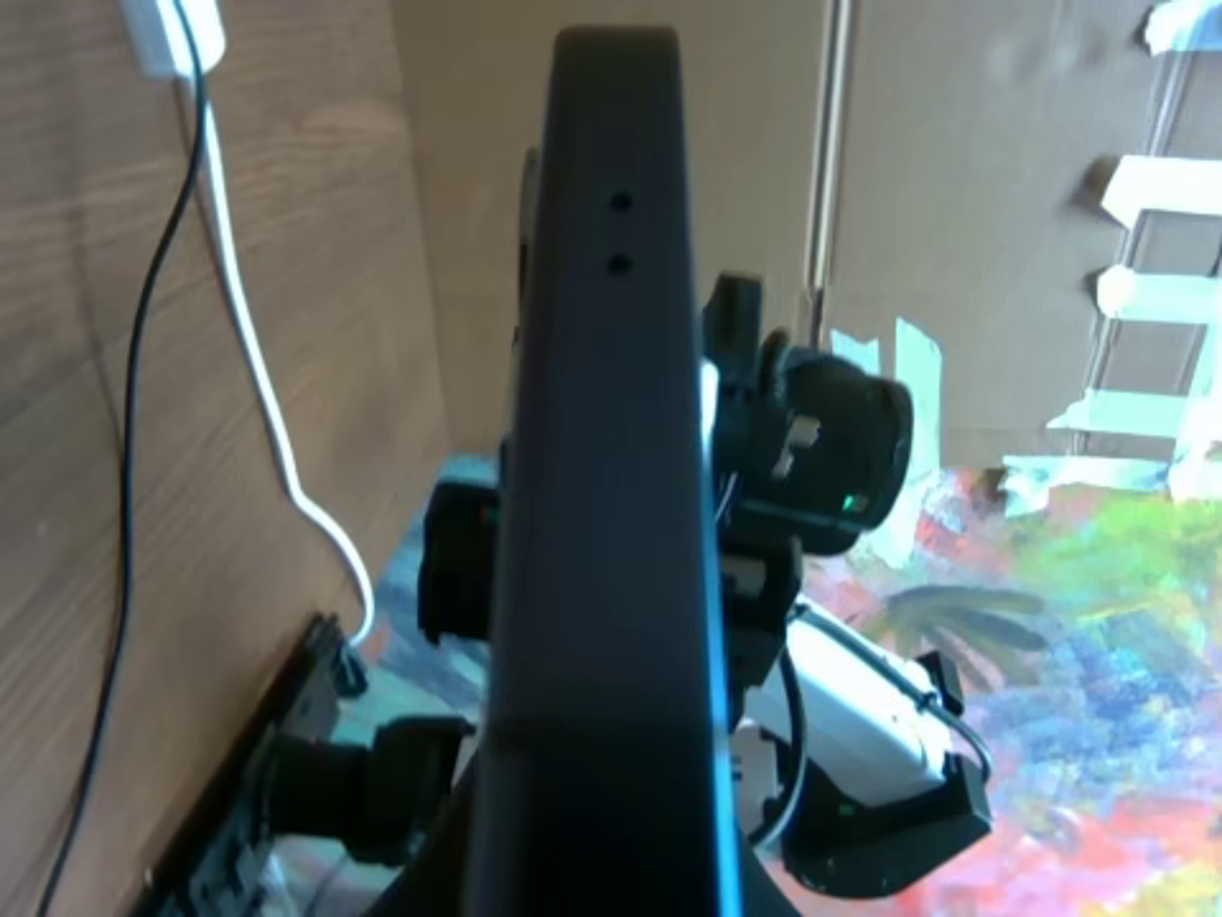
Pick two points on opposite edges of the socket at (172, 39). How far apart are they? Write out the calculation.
Actual size ~ 5.3 cm
Edges: (133, 39), (225, 39)
Size in the image = 225 - 133 = 92 px
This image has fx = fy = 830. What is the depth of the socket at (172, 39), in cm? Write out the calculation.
Distance from the camera = focal length * actual size / size in the image = 830 * 5.3 / 92 = 47.8 cm
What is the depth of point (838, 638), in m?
0.390
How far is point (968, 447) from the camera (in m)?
0.976
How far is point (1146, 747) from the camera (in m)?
1.164
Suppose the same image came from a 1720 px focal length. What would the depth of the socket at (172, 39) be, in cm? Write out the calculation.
Distance from the camera = focal length * actual size / size in the image = 1720 * 5.3 / 92 = 99.1 cm
